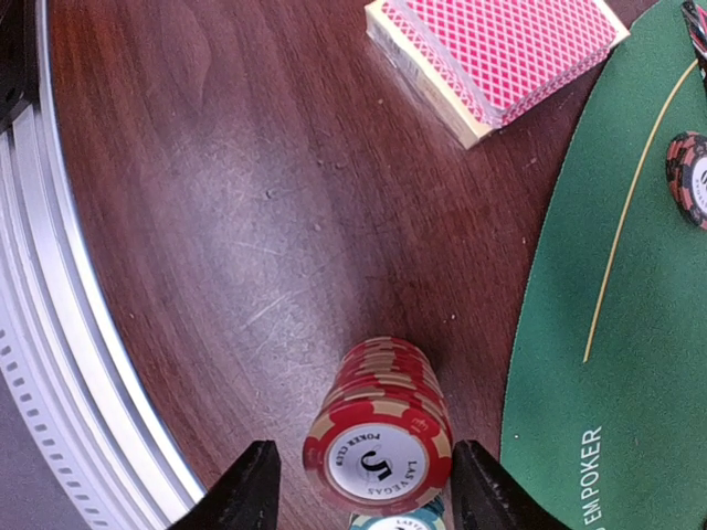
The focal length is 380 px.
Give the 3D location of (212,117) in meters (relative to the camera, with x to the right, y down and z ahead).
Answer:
(-0.062, -0.061, 0.142)

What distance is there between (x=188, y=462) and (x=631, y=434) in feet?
0.74

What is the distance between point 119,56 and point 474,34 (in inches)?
6.51

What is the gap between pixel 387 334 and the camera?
14.6 cm

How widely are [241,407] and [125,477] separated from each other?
0.340 feet

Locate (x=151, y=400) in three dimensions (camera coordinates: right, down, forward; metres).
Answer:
(-0.103, 0.068, 0.158)

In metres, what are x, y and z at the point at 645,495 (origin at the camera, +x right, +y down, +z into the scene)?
(0.168, 0.136, 0.144)

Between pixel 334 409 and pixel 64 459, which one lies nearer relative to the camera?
pixel 334 409

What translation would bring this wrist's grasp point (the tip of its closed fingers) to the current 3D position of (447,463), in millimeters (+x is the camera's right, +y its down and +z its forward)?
(21, -3, -7)

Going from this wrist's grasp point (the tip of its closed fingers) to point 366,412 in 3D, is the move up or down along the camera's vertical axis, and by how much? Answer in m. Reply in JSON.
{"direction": "up", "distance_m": 0.018}

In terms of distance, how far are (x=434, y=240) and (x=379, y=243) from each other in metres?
0.02

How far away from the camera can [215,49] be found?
139mm

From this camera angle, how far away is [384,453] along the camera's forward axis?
8.6 centimetres

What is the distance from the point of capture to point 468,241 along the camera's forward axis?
0.14 meters

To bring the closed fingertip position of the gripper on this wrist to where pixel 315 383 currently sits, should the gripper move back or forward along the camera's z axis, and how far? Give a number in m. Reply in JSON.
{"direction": "forward", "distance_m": 0.058}

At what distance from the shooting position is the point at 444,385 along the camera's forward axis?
147 mm

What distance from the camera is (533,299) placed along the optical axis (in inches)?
5.47

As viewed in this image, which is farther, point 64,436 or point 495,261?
point 64,436

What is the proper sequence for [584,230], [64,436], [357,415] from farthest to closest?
1. [64,436]
2. [584,230]
3. [357,415]

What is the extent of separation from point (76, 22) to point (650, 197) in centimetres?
31.1

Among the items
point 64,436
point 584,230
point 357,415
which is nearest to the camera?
point 357,415

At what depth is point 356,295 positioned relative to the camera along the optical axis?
14.5cm

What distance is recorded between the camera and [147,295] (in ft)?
0.50

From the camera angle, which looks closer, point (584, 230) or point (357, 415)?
point (357, 415)

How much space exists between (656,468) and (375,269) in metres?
0.20

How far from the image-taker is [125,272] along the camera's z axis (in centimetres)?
15.2

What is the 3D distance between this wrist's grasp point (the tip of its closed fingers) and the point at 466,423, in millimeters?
73
